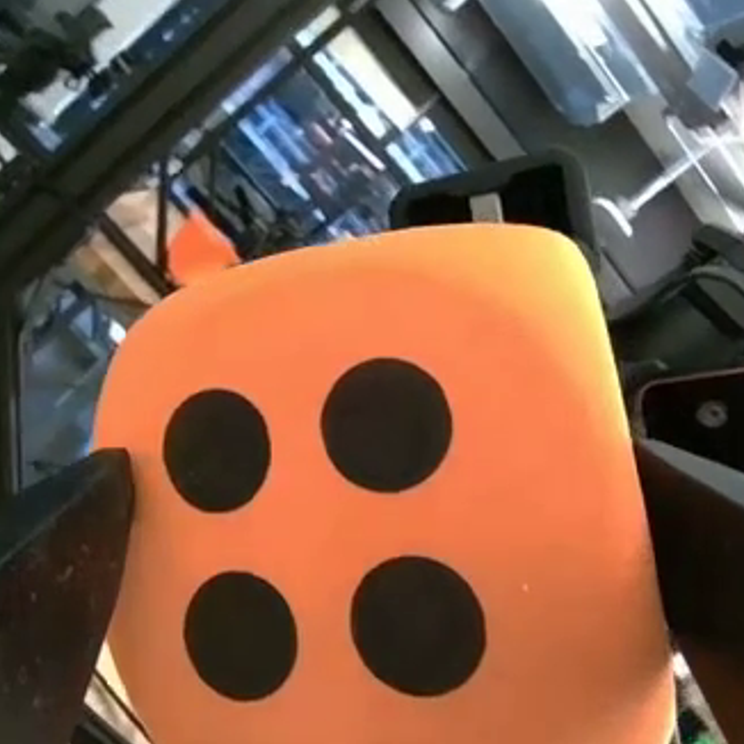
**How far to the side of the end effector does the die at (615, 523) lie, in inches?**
1.0 inches to the right.

